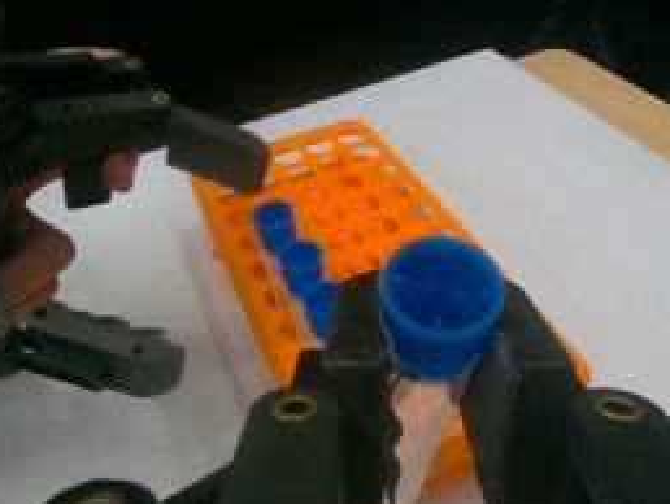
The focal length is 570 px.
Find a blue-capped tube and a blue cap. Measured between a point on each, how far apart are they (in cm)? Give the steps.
Blue-capped tube: at (302, 253), depth ≈ 20.4 cm
Blue cap: at (442, 287), depth ≈ 8.6 cm
Gap across the image ≈ 3.7 cm
Depth gap = 20.4 - 8.6 = 11.8 cm
Distance = √(gap across the image² + depth gap²) = √(3.7² + 11.8²) = 12.4 cm
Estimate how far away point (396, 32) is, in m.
1.24
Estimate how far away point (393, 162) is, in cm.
35.5
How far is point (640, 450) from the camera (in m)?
0.06
